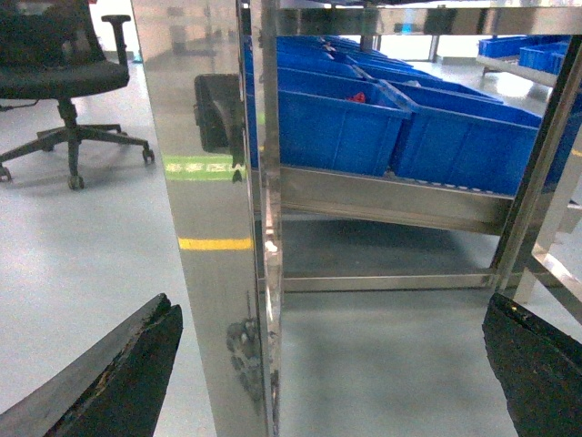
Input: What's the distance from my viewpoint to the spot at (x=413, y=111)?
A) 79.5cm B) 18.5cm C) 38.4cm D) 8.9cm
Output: A
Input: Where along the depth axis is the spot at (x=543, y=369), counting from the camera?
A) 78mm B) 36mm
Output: A
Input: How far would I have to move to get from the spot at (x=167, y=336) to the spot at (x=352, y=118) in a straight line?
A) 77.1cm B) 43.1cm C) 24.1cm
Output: A
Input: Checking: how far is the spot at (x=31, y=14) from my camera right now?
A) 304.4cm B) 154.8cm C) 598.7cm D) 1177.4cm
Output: B
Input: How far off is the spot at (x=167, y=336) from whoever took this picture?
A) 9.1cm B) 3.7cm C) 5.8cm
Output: A
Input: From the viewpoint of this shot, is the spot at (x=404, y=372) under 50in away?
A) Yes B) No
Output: A
